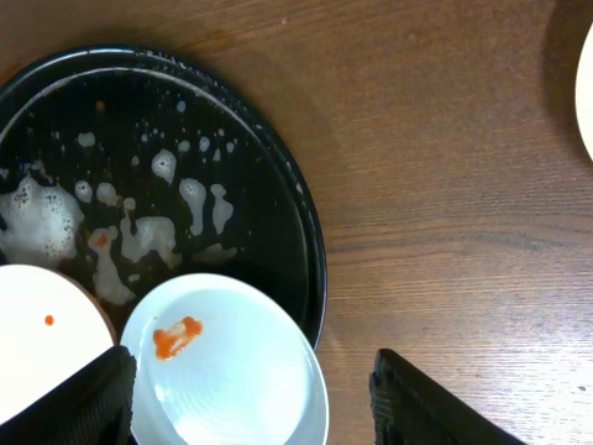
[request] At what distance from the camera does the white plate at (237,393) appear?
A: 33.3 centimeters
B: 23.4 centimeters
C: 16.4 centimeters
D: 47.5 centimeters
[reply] A: 33.3 centimeters
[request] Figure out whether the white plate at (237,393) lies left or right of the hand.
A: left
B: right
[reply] A: left
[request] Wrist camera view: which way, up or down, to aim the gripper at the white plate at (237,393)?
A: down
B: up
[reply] A: down
